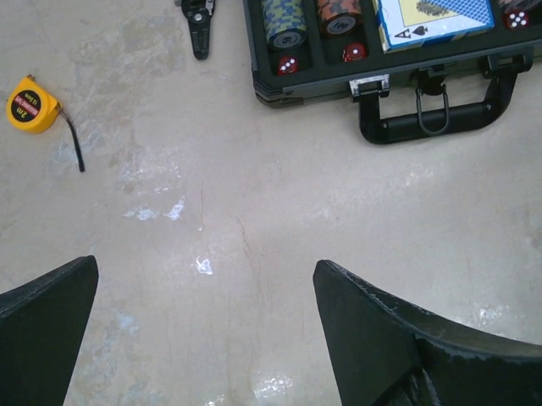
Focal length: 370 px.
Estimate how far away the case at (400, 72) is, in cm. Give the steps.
Physical span ~ 24.4 cm
Edge pixels: (251, 72), (522, 72)
Apparent span = 522 - 251 = 271 px
Distance = focal length * physical span / apparent span = 370 * 24.4 / 271 = 33.3 cm
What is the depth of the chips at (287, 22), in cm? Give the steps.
Physical span ~ 3.9 cm
Edge pixels: (264, 25), (305, 21)
Apparent span = sqrt((305 - 264)**2 + (25 - 21)**2) = 41 px
Distance = focal length * physical span / apparent span = 370 * 3.9 / 41 = 35.2 cm
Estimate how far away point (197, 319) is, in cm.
39.5
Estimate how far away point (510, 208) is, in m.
0.355
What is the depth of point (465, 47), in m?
0.324
